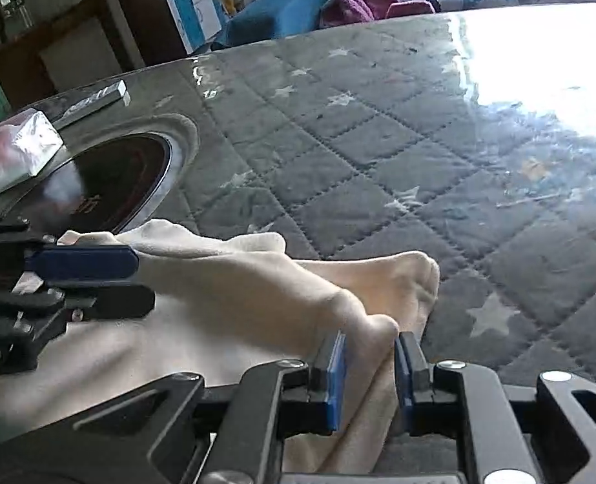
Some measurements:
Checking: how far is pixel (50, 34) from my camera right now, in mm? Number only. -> 2004
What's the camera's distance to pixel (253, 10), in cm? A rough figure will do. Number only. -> 136
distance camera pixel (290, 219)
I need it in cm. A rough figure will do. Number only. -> 29
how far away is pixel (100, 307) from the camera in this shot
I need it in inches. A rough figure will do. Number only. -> 8
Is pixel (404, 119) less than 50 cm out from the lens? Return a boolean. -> True
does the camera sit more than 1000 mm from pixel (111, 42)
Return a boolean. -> True
